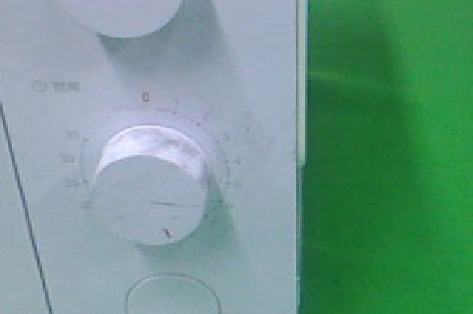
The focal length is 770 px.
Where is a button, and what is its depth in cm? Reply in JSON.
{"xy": [174, 308], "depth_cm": 28.7}
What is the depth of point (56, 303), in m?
0.286
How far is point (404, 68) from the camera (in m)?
0.548
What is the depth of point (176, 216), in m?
0.243
